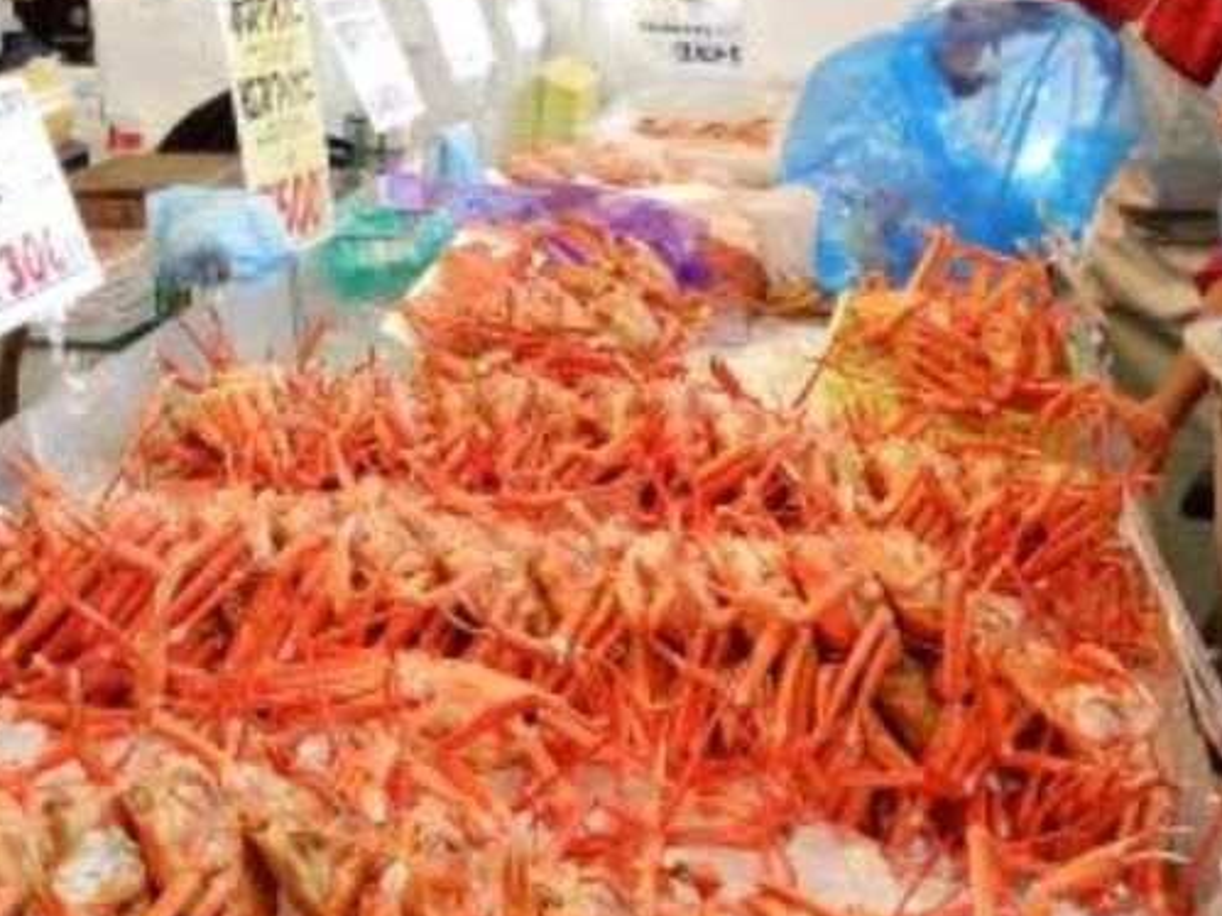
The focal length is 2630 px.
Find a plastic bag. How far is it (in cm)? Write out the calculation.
Position in the image: (958, 131)
Opposite edges: (782, 180), (1120, 64)
Size in pixels = √((1120 − 782)² + (180 − 64)²) = 357 px
Actual size ≈ 42.1 cm
Depth = focal length × actual size / size in pixels = 2630 × 42.1 / 357 = 310.1 cm
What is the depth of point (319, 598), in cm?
212.9
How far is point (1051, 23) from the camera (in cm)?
306.2
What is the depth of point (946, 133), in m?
3.104
